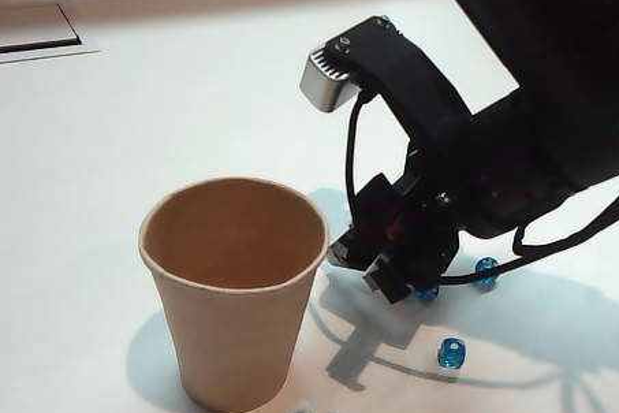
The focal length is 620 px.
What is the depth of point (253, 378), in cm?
27.8
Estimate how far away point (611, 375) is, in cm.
34.5
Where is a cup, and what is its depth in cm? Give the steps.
Location: (231, 248)
Endpoints: (214, 179), (281, 386)
Size in pixels = sqrt((281 - 214)^2 + (386 - 179)^2) = 218 px
Real size: about 10.4 cm
Depth = focal length * real size / size in pixels = 620 * 10.4 / 218 = 29.6 cm
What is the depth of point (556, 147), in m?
0.26
